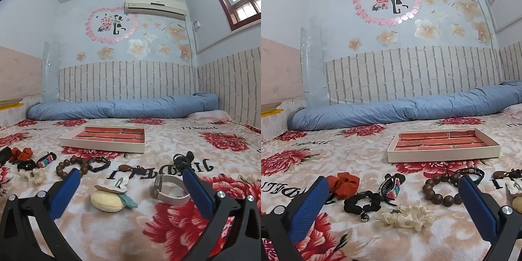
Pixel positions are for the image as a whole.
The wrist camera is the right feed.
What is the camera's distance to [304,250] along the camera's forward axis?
14.1cm

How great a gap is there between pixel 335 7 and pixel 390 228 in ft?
6.330

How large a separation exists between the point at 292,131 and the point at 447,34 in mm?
1660

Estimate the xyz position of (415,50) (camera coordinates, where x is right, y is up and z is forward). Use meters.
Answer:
(0.223, 0.756, 1.332)

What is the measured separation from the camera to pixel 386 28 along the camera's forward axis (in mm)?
1298

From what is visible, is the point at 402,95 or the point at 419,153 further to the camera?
the point at 402,95

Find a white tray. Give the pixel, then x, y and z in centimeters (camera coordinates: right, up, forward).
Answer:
(444, 155), at (14.0, -6.7, 39.9)

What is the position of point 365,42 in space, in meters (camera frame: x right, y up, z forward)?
(-0.249, 0.855, 1.335)

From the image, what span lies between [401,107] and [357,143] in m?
0.477

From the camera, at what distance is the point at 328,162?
467 millimetres

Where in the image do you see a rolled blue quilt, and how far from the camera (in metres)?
[413, 108], 1.024 metres

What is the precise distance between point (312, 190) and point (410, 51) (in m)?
1.494

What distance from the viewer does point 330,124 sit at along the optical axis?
1.052m

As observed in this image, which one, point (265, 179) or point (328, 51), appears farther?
point (328, 51)

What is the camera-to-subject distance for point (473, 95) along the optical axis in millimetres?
1025

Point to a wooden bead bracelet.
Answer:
(440, 190)

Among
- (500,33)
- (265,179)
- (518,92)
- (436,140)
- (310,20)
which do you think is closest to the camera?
(265,179)

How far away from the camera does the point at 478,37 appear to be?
1.246 meters

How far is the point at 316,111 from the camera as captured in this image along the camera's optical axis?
1.123m

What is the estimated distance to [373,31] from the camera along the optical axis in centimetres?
130.8
